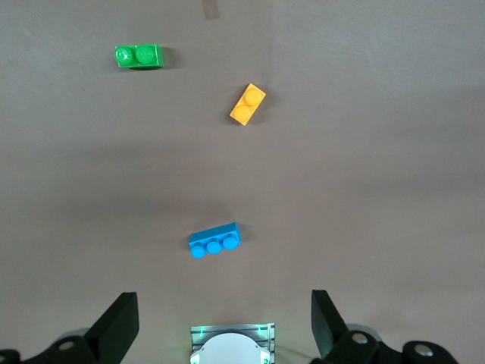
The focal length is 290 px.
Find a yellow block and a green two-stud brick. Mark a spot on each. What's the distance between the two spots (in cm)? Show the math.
Yellow block: at (253, 95), depth ≈ 46.6 cm
Green two-stud brick: at (139, 56), depth ≈ 44.2 cm
Gap in the image plane ≈ 18.1 cm
Depth gap = 46.6 − 44.2 = 2.4 cm
Total distance = √(gap in the image plane² + depth gap²) = √(18.1² + 2.4²) = 18.3 cm
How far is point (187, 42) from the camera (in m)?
0.482
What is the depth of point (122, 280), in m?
0.627
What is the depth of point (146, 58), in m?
0.443
